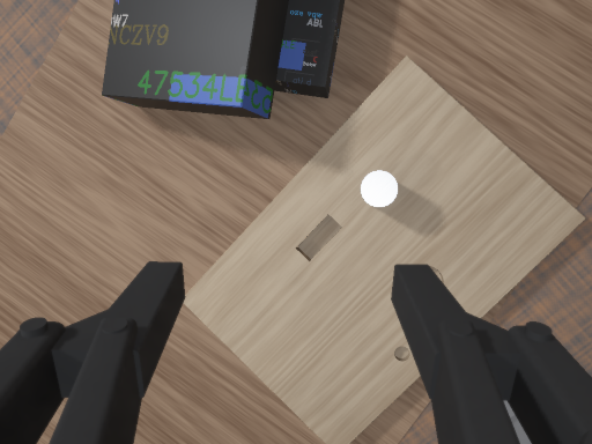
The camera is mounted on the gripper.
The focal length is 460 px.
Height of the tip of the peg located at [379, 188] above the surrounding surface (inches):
1 inch
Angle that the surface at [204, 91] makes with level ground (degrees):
19°
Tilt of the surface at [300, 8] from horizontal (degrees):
0°
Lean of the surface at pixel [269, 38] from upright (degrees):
19°
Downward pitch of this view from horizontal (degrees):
82°
